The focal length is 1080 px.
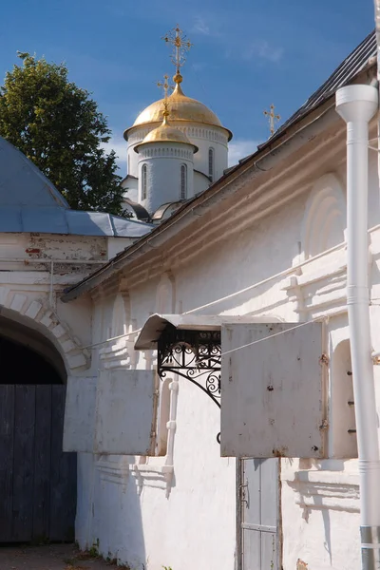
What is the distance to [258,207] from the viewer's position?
7906mm

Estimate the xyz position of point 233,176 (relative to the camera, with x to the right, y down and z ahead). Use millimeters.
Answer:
(296, -746, 7395)

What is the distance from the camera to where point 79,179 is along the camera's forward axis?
80.7ft

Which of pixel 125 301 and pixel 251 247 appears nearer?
pixel 251 247

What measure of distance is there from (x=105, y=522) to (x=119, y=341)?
6.83ft

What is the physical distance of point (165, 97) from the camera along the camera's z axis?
3788 cm

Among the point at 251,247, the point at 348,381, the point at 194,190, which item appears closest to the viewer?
the point at 348,381

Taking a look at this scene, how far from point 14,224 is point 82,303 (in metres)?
1.34

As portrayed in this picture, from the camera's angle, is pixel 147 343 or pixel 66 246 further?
pixel 66 246

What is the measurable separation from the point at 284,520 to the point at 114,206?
17.8 meters

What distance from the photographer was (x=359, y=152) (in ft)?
18.2

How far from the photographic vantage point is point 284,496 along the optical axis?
24.5 ft

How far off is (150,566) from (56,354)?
553 cm

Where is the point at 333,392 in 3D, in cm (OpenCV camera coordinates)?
(91, 68, 679)

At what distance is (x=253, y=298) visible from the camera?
27.1 ft

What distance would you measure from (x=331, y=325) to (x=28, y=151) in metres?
18.2

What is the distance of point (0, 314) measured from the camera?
46.2ft

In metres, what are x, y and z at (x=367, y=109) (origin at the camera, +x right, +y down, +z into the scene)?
(0.91, -0.90, 5.53)

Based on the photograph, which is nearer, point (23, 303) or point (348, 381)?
point (348, 381)

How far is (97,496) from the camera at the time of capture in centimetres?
1285

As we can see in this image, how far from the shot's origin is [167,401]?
10.7 m

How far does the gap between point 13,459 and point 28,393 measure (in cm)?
86

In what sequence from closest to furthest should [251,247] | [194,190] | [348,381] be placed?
[348,381] < [251,247] < [194,190]
